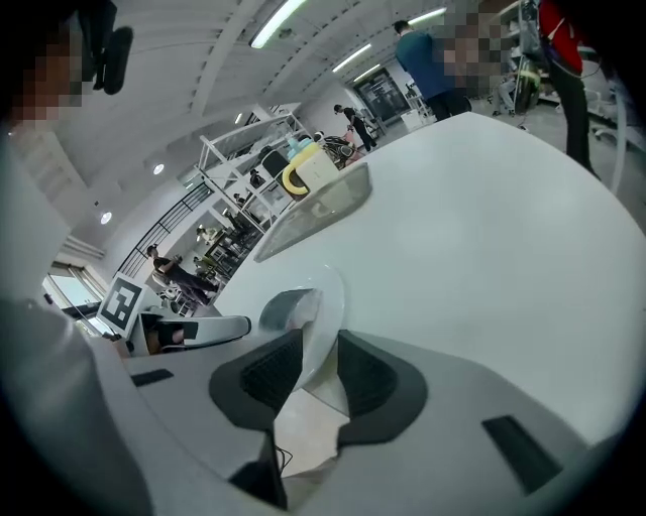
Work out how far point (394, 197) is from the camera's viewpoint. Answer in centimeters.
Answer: About 19.1 cm
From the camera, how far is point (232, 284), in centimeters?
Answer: About 45.8 cm
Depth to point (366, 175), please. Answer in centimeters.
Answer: About 30.0 cm
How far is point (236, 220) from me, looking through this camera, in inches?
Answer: About 140.5 in
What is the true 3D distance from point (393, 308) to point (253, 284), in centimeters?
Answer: About 30.2 cm
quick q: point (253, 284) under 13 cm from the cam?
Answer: No
